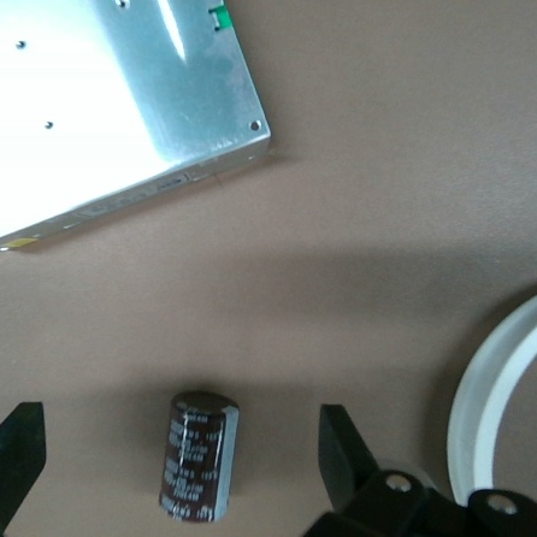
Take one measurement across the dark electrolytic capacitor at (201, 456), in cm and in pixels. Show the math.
Physical size ≈ 2.9 cm
Endpoints: (166, 452), (232, 461)
Apparent size = √((232 − 166)² + (461 − 452)²) = 67 px
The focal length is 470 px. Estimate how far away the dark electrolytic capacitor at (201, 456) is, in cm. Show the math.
Depth = focal length × physical size ÷ apparent size = 470 × 2.9 ÷ 67 = 20.3 cm
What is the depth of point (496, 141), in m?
0.208
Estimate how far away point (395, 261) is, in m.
0.212
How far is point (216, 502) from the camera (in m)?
0.194
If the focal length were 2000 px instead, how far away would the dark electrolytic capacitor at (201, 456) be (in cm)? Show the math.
Depth = focal length × physical size ÷ apparent size = 2000 × 2.9 ÷ 67 = 86.6 cm
